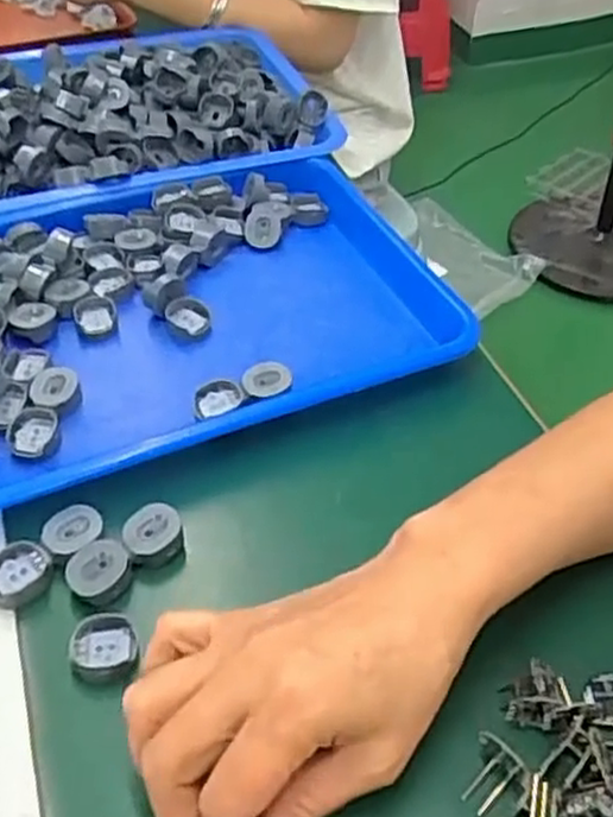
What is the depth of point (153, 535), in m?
0.40
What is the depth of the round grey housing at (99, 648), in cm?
37.1
